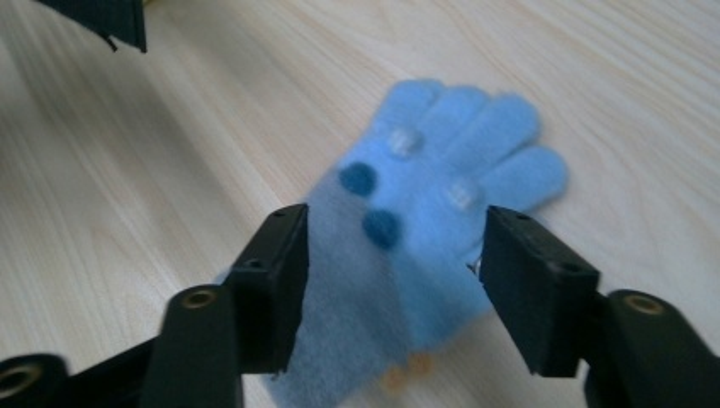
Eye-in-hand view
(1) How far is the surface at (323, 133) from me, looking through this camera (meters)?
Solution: 0.170 metres, roughly.
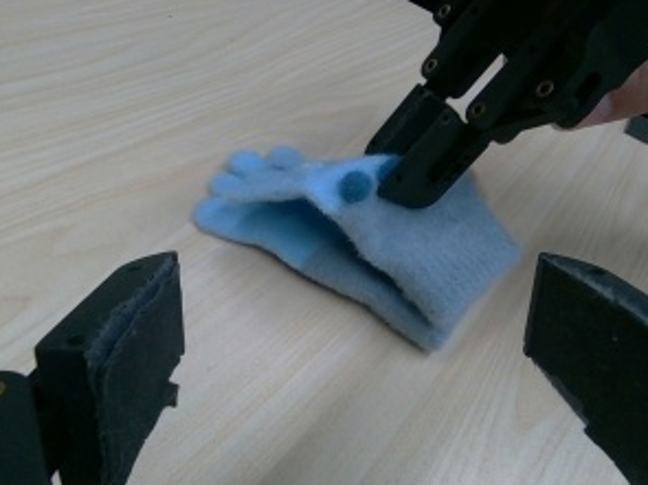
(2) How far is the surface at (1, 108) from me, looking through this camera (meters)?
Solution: 0.234 metres, roughly.
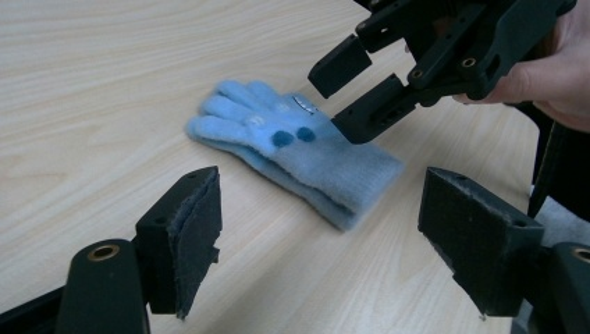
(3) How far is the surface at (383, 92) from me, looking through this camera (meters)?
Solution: 0.151 metres, roughly.
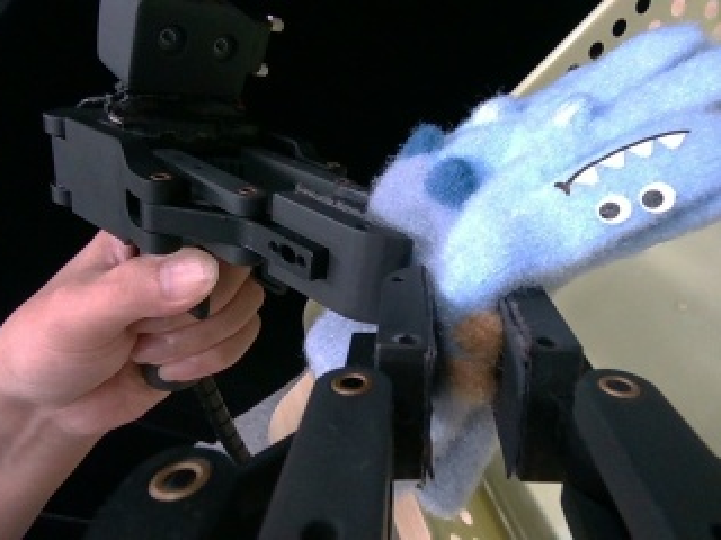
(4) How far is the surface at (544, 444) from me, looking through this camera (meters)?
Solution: 0.073 metres, roughly.
